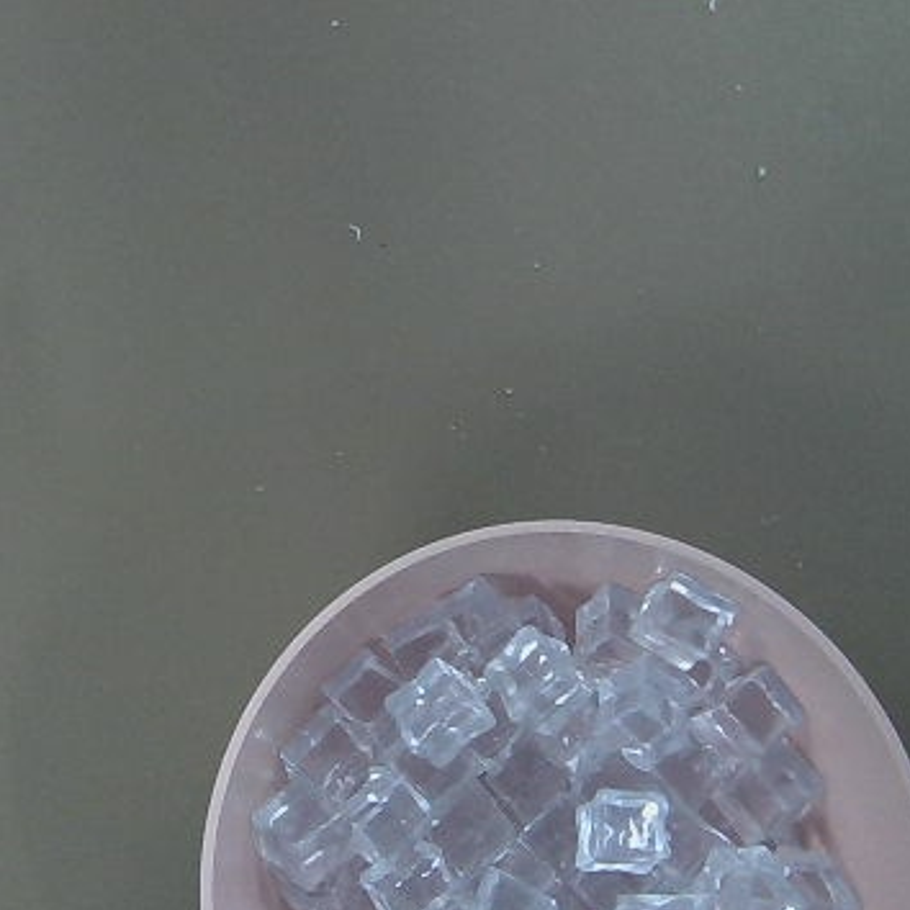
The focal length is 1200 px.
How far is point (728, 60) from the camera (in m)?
0.46
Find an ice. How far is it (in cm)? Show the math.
Position in the image: (438, 713)
Edge pixels: (403, 742), (473, 682)
Span in pixels = √((473 − 403)² + (742 − 682)²) = 92 px
Actual span ≈ 2.8 cm
Depth = focal length × actual span / span in pixels = 1200 × 2.8 / 92 = 36.5 cm
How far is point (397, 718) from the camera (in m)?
0.36
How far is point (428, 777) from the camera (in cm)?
36.3
